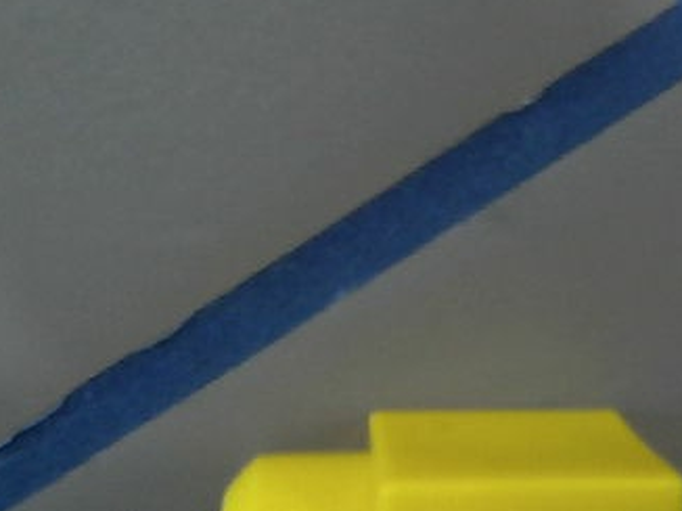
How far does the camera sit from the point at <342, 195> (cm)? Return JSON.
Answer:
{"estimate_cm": 14.6}
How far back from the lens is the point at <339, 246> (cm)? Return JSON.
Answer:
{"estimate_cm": 14.7}
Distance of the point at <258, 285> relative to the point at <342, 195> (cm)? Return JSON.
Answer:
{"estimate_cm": 1.8}
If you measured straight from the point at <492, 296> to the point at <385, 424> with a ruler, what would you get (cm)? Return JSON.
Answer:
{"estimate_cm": 2.5}
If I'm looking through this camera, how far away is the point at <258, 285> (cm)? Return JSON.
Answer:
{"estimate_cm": 14.7}
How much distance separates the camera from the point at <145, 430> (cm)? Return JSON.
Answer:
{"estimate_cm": 14.9}
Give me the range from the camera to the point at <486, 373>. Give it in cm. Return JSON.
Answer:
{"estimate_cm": 15.0}
